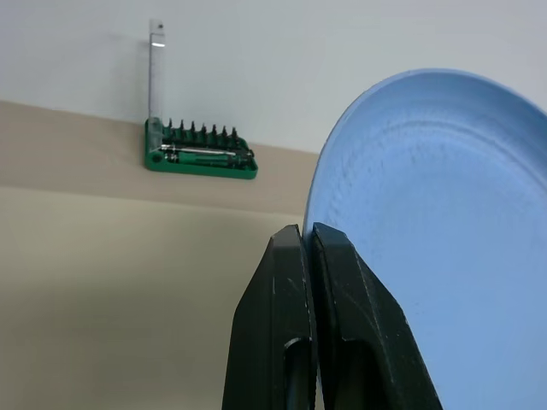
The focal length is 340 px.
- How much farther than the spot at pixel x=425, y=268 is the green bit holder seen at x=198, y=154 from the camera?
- 33.6 cm
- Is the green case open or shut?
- It is open.
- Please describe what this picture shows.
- A black two-fingered gripper is at the edge of a light blue, round, plate-like object, with an open green case of screwdriver bits on a pale surface behind it.
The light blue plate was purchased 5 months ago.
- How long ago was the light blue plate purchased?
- 5 months ago
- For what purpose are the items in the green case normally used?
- They are normally used to turn screws.
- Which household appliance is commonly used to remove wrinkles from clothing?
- An iron
